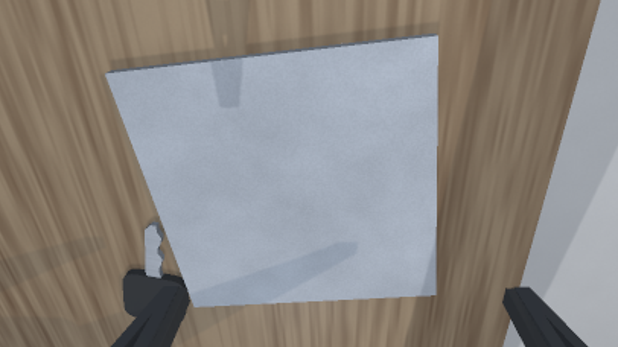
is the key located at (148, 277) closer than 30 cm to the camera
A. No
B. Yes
B.

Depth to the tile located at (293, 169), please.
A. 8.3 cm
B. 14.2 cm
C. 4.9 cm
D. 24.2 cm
B.

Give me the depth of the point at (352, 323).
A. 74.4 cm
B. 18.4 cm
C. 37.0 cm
B.

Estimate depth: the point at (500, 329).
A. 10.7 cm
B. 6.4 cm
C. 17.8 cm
C.

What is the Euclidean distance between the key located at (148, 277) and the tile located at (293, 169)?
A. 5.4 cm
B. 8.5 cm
B.

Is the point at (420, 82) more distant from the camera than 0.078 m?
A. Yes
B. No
A.

